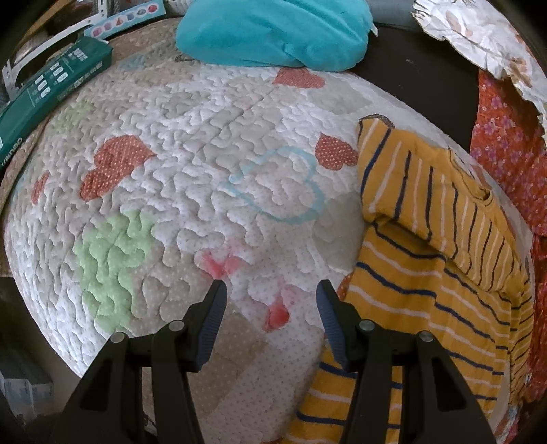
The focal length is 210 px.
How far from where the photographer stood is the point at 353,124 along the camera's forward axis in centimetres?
25.7

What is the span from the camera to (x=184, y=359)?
6.1 centimetres

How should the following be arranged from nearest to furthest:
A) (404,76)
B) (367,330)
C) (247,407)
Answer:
1. (367,330)
2. (247,407)
3. (404,76)

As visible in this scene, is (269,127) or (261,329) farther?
(269,127)

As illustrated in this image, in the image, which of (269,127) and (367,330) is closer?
(367,330)

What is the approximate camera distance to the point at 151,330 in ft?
0.390

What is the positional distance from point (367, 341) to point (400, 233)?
0.464 ft

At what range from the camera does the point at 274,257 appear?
6.31 inches

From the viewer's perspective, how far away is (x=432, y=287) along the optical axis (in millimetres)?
143

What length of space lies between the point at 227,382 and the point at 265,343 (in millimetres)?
40

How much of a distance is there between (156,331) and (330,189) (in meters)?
0.195

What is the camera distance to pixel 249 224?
16.9 centimetres

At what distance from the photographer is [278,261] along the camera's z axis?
0.159 metres

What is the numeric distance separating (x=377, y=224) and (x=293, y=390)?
0.153 metres

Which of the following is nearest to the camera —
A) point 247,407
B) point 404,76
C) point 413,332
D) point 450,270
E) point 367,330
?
point 367,330

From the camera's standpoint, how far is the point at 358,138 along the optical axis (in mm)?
236

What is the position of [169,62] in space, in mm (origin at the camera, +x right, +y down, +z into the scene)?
(-193, -316, 268)

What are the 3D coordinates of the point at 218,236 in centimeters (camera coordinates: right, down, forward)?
(-4.1, 0.5, 16.0)

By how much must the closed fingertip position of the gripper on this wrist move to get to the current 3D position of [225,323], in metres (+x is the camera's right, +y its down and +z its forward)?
(-0.031, 0.029, 0.001)

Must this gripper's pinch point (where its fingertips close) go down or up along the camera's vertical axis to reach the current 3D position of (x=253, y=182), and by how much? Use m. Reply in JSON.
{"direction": "up", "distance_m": 0.078}

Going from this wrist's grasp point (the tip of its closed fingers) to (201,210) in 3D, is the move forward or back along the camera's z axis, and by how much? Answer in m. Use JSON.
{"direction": "forward", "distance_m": 0.037}

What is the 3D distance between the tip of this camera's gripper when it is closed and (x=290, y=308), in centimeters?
2.9

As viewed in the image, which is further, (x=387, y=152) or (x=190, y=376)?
(x=387, y=152)

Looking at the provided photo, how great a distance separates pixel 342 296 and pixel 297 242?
0.057 meters

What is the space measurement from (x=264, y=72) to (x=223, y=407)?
0.429 metres

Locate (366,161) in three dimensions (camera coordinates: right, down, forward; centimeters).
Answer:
(10.0, -7.2, 20.0)

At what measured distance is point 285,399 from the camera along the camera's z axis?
0.370ft
